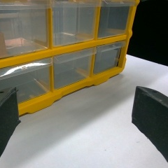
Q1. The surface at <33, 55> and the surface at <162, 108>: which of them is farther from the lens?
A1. The surface at <33, 55>

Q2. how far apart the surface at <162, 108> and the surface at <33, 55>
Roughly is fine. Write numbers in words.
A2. Nine inches

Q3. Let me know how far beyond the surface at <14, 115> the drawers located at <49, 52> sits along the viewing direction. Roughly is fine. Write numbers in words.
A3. Seven inches

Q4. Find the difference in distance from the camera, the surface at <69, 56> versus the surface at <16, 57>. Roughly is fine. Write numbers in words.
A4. Three inches

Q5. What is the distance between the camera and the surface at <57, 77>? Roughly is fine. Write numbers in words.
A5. Thirteen inches

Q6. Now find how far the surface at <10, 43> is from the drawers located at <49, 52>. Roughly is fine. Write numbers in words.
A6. Three inches

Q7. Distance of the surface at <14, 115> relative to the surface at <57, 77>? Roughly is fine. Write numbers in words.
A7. Nine inches

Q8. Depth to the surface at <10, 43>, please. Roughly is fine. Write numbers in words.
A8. Nine inches

